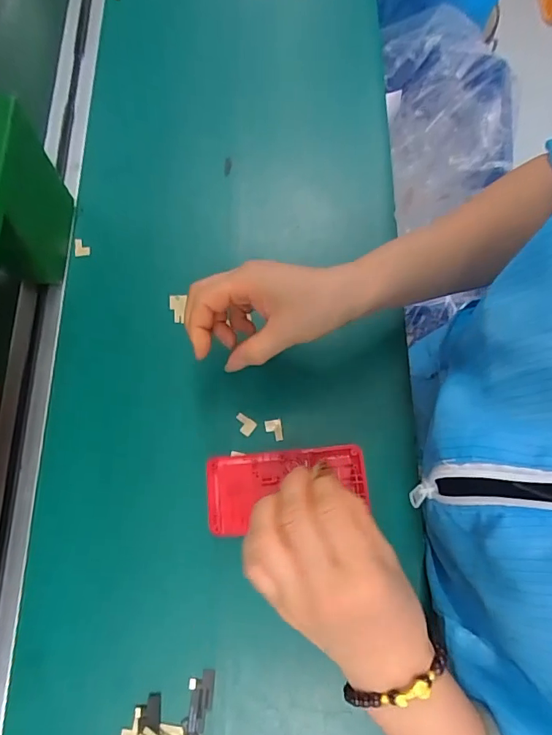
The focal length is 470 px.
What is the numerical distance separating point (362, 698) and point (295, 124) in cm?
79.0

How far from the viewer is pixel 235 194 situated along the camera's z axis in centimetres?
88.3

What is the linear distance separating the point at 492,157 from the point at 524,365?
1.760 ft

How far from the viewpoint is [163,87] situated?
0.718m

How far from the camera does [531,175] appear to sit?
0.364 metres

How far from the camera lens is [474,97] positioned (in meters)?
0.737

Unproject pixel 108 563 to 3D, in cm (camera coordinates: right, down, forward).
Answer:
(-15.5, 18.6, 41.0)

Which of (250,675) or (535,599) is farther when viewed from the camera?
(250,675)

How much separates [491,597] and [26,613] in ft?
1.160

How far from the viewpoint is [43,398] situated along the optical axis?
399 millimetres

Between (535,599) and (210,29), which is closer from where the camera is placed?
(535,599)

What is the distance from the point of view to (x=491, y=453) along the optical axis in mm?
221

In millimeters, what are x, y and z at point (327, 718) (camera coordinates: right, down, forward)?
(36, 250, 298)

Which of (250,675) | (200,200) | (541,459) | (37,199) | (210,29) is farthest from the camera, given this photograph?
(200,200)

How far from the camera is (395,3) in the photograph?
0.853 m

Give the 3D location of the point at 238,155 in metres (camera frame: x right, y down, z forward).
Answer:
(-0.063, -0.332, 0.827)

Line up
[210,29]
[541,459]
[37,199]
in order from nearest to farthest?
[541,459] → [37,199] → [210,29]

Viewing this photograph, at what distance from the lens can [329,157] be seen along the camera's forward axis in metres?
0.883

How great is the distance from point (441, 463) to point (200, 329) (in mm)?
180

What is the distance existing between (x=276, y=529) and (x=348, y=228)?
0.872 meters

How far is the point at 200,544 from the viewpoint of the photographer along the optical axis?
44.5cm

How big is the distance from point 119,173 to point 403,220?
1.484 ft
